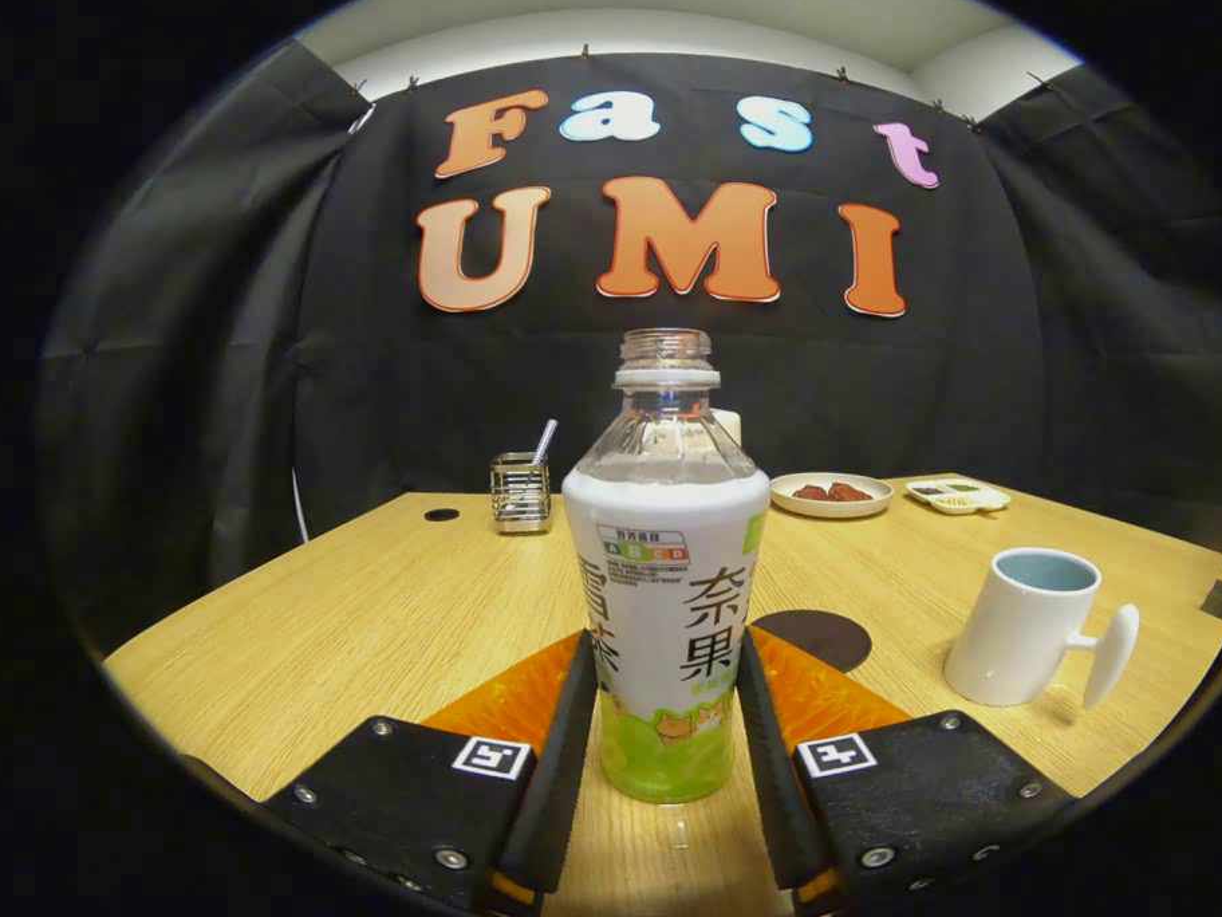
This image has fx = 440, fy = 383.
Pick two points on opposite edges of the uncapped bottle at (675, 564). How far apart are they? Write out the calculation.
Physical span: about 4.5 cm
Edge pixels: (583, 578), (758, 552)
Apparent span = sqrt((758 - 583)^2 + (578 - 552)^2) = 177 px
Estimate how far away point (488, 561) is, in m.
0.403
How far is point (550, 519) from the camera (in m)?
0.506
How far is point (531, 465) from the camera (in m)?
0.490
